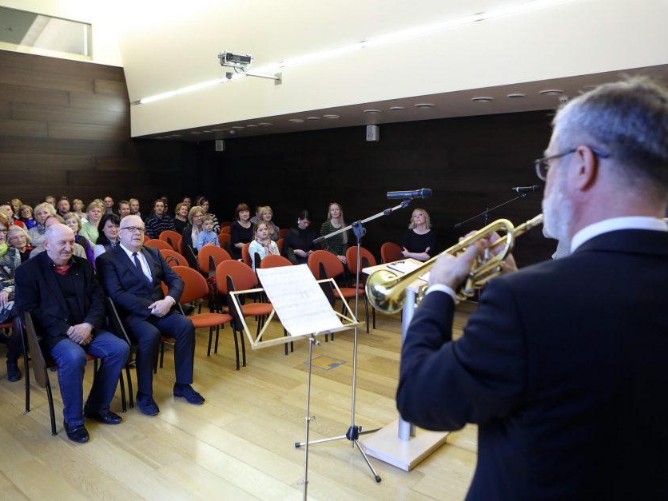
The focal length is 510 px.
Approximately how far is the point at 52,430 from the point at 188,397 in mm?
923

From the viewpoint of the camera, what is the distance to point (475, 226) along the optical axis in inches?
299

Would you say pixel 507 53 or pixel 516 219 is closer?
pixel 507 53

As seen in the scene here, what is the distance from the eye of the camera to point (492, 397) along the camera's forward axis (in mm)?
845

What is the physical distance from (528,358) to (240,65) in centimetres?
626

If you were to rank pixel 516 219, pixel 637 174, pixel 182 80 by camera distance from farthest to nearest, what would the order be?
pixel 182 80 → pixel 516 219 → pixel 637 174

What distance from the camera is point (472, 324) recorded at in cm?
88

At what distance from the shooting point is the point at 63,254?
358 centimetres

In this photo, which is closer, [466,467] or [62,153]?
[466,467]

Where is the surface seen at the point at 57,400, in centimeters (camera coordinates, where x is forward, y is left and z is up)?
(387, 210, -114)

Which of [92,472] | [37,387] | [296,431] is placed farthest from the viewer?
[37,387]

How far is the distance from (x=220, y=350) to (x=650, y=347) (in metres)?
4.69

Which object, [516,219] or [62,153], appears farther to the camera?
[62,153]

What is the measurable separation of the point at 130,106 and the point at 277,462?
30.3 feet

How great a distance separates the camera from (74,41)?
9.64 meters

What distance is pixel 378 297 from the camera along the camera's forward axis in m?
1.53

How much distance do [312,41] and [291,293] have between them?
4452mm

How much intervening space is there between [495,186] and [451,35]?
8.68 ft

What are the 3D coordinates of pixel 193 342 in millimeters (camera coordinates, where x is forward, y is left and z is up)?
(4037, 1108, -726)

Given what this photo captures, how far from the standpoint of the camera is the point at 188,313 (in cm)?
495

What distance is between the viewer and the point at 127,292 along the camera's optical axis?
157 inches

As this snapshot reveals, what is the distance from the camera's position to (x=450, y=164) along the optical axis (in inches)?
299

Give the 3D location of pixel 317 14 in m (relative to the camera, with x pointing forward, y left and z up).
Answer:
(5.97, 0.19, 2.75)
